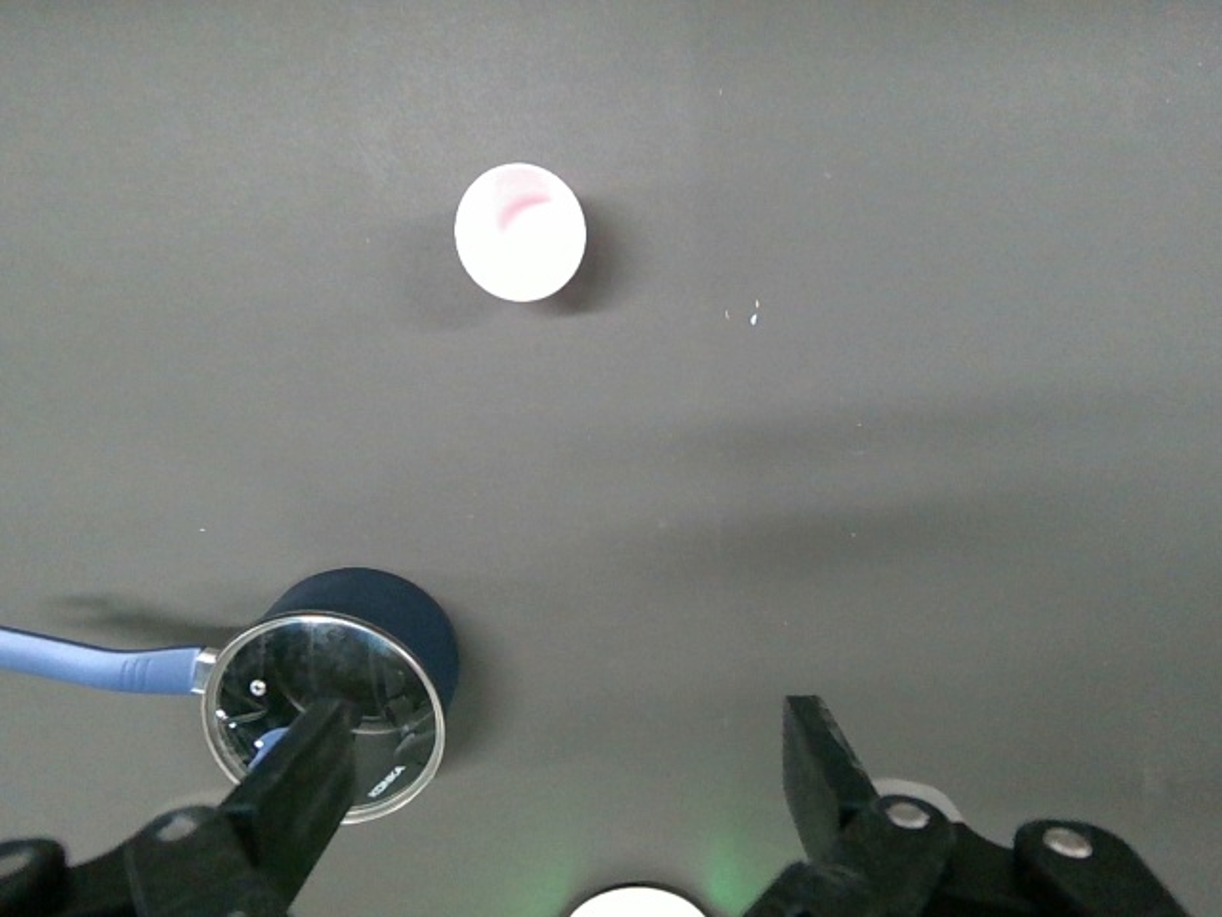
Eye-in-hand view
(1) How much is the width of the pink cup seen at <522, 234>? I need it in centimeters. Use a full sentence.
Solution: The real-world width of the pink cup seen at <522, 234> is close to 8.4 centimeters.
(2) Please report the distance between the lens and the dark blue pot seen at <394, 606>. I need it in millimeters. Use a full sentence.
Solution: From the viewpoint of this photo, the dark blue pot seen at <394, 606> is 542 millimeters away.
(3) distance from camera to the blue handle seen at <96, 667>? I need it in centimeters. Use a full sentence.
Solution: The z-distance from the camera to the blue handle seen at <96, 667> is 49.4 centimeters.
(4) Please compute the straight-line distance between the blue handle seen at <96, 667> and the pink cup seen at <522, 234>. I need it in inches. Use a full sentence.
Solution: The real-world distance between the blue handle seen at <96, 667> and the pink cup seen at <522, 234> is approximately 16.0 inches.
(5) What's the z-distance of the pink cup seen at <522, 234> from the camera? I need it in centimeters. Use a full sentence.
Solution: The pink cup seen at <522, 234> is at a depth of 48.1 centimeters.
